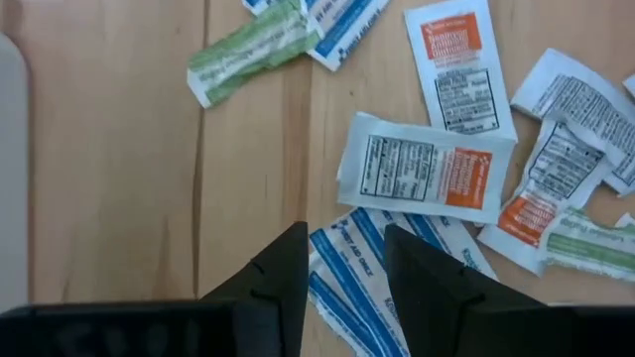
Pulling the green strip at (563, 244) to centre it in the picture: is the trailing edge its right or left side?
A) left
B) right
B)
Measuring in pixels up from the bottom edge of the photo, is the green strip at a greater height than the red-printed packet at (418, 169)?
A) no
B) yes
A)
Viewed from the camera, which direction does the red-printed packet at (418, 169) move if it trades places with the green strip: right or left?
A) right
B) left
A)
